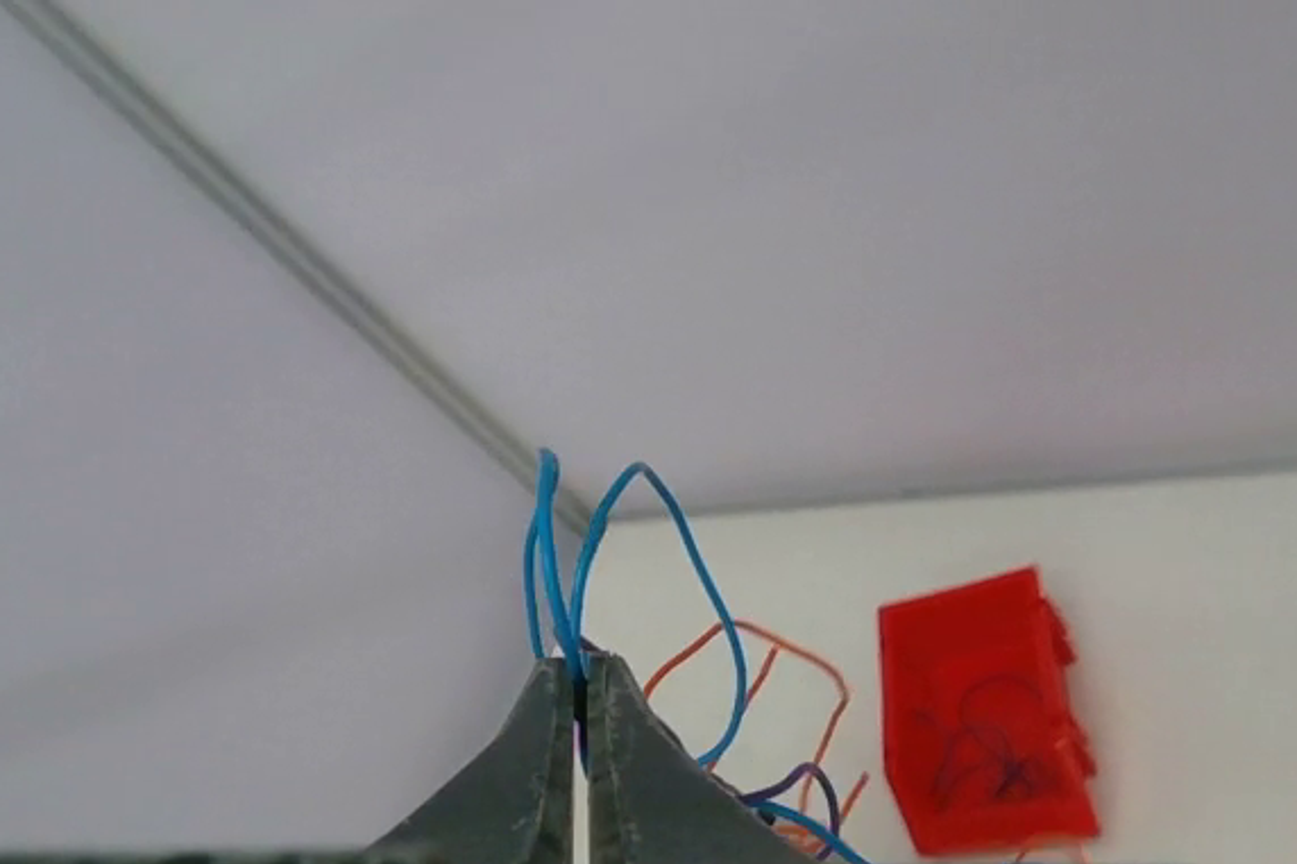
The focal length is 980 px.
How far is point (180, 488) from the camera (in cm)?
84.4
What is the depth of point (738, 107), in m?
0.631
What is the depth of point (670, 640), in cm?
97.9
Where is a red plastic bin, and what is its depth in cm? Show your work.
Pixel: (987, 747)
Edge pixels: (956, 588), (1005, 849)
Size in the image = √((1005 - 956)² + (849 - 588)²) = 266 px
True size ≈ 18.2 cm
Depth = focal length · true size / size in the image = 980 · 18.2 / 266 = 67.1 cm
